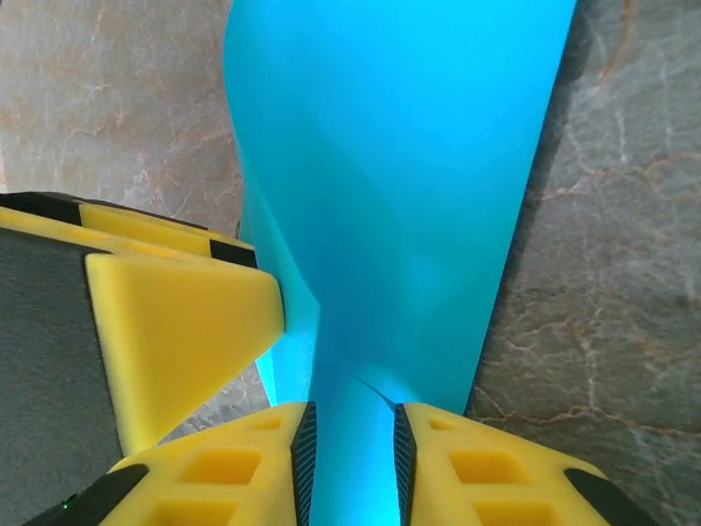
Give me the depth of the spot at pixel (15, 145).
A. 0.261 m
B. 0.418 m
B
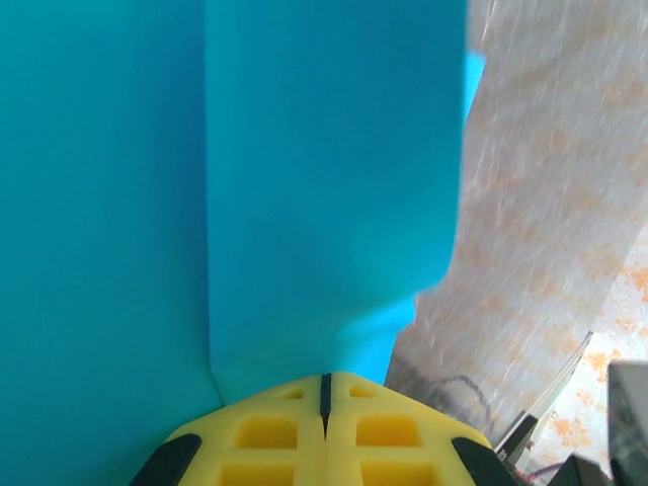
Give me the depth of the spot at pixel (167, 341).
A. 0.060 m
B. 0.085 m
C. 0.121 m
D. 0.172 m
A
